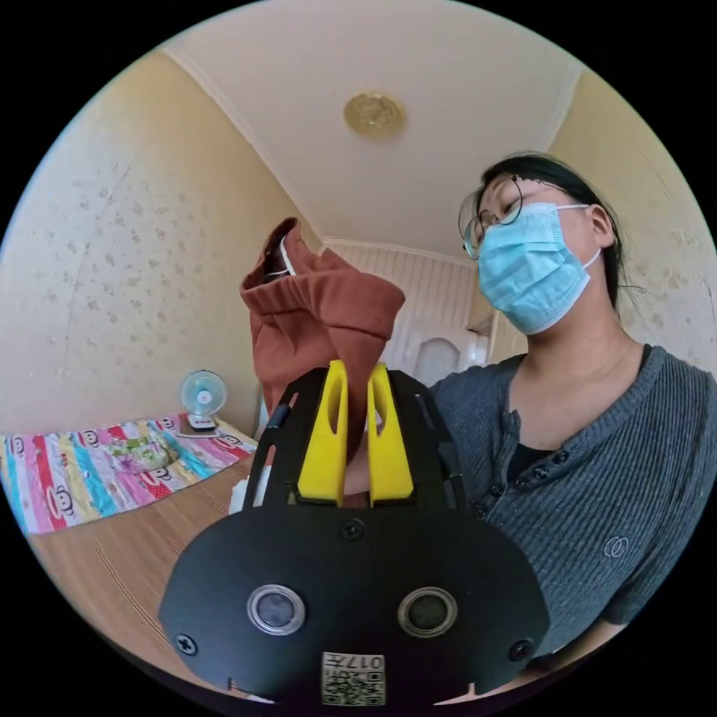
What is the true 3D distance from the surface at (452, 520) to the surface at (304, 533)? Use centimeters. 4.1 centimeters.
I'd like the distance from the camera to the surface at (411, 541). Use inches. 1.7 inches.
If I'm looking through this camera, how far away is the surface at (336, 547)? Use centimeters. 4.3 centimeters.
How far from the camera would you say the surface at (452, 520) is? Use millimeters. 47 millimeters.
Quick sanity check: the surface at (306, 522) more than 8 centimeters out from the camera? No.
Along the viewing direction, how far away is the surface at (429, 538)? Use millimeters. 44 millimeters.
